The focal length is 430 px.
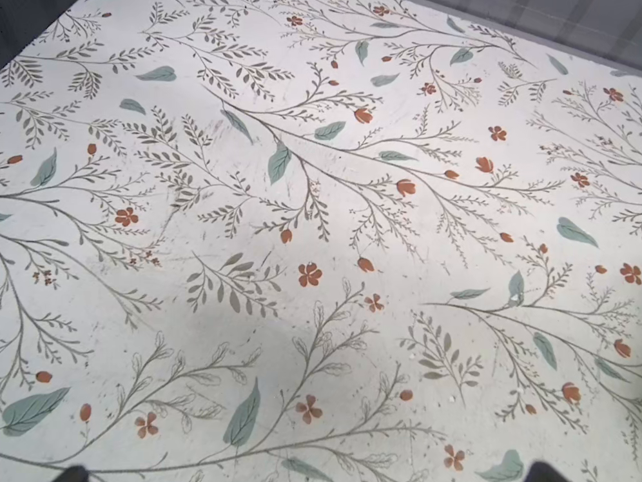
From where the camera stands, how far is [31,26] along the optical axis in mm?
415

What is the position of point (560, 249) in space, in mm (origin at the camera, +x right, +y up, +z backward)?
(175, -6, -326)

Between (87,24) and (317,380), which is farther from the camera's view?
(87,24)

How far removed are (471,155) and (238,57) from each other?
0.216 metres

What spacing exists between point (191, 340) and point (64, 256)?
0.319ft

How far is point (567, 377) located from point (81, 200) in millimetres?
332

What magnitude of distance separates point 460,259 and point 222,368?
0.175 meters

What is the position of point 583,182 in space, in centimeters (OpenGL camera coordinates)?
(21.3, 4.5, -36.3)

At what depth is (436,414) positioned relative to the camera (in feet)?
0.830

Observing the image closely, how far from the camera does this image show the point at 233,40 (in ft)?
1.283

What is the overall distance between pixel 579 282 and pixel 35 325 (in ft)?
1.160

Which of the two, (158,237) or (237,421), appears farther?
(158,237)

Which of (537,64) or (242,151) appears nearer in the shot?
(242,151)

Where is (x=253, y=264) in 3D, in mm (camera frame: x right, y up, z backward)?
(-45, -15, -284)

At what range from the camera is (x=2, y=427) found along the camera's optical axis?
0.217 m

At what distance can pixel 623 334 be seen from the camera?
0.297 meters

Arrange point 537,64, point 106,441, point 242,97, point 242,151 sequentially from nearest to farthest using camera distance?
point 106,441 → point 242,151 → point 242,97 → point 537,64

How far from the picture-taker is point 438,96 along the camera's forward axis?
0.392 metres

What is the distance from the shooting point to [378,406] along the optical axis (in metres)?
0.250

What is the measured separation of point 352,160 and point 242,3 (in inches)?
8.05

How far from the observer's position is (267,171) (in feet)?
1.060

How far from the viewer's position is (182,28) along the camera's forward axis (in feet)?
1.278

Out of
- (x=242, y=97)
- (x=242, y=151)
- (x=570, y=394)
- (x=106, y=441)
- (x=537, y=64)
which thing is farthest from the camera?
(x=537, y=64)
